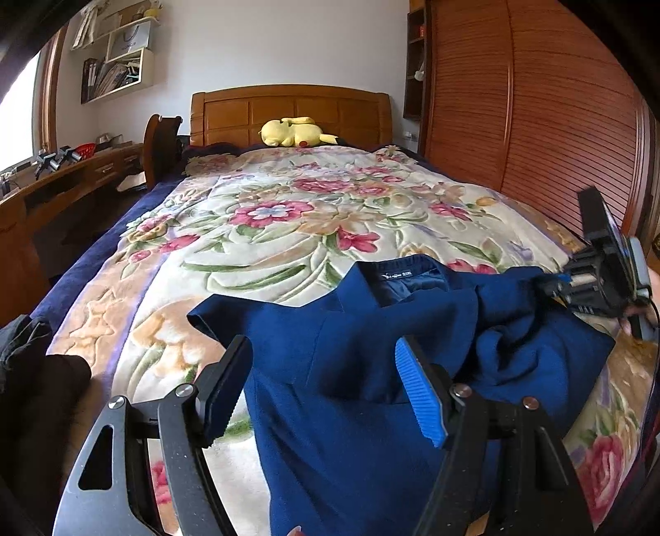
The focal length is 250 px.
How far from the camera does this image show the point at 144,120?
1218 mm

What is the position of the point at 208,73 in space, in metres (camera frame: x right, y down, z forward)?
(-0.785, -1.388, 1.178)

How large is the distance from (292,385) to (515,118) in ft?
4.195

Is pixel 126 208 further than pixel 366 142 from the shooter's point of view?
No

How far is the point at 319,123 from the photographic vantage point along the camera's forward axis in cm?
146.7

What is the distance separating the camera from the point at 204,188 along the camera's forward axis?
79.3cm

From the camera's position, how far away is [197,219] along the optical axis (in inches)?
22.32

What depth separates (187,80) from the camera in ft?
3.810

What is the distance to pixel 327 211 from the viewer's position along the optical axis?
0.604 meters

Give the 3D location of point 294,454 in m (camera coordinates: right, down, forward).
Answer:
(-0.021, 0.125, 0.147)

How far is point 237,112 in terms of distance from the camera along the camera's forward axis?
133.1 centimetres

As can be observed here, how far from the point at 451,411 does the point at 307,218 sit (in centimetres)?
52.5

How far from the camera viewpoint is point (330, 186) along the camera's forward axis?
838 millimetres

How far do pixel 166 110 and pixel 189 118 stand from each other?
0.202m

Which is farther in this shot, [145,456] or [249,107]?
[249,107]

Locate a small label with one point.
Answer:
(395, 275)

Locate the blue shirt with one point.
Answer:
(371, 396)

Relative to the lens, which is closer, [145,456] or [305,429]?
[145,456]

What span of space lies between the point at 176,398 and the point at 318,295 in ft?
0.905
